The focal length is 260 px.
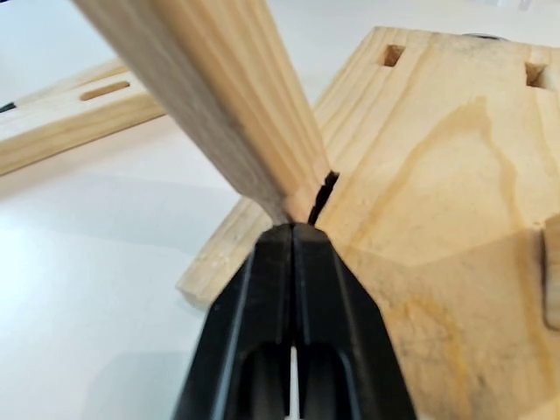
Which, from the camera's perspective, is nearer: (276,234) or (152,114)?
(276,234)

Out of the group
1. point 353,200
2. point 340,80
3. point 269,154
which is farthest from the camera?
point 340,80

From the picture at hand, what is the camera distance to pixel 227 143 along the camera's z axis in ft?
0.240

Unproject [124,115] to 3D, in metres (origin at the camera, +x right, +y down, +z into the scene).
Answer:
(-0.107, -0.072, 0.180)

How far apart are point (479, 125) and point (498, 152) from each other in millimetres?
19

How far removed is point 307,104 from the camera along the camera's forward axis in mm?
97

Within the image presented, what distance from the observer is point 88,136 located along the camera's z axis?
0.577 ft

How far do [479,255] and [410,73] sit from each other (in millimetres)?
120

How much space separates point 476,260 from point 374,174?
49 mm

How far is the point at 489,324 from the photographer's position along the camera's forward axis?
0.079 metres

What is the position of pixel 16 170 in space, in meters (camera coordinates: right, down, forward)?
(-0.169, -0.033, 0.166)

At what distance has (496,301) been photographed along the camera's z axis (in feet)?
0.270

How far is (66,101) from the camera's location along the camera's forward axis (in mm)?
176

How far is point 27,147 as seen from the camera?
0.534ft

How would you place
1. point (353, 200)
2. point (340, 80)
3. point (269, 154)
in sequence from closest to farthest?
point (269, 154)
point (353, 200)
point (340, 80)

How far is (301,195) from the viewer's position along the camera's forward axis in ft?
0.317

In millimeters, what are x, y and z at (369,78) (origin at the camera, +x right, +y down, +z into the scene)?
(51, -85, 158)

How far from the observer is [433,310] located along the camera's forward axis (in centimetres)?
8.3

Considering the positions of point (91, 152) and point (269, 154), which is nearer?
point (269, 154)

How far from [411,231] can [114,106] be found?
0.193 meters

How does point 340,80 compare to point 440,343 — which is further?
point 340,80

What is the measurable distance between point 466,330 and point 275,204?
2.76 inches

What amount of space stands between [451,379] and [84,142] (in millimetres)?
227
